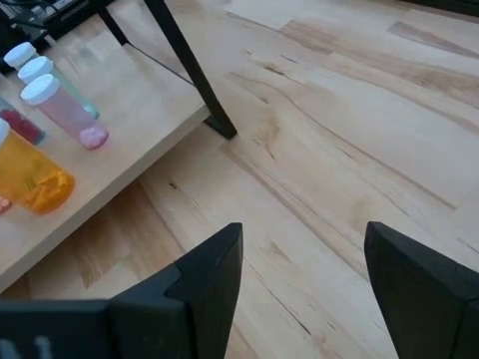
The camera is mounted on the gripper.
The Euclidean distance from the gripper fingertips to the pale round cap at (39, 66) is 271 mm.
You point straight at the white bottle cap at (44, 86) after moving 178 mm left and 37 mm up.
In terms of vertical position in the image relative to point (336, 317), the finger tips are further up.
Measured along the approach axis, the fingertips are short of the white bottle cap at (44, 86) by 149 mm.
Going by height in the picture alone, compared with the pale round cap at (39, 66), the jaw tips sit lower.
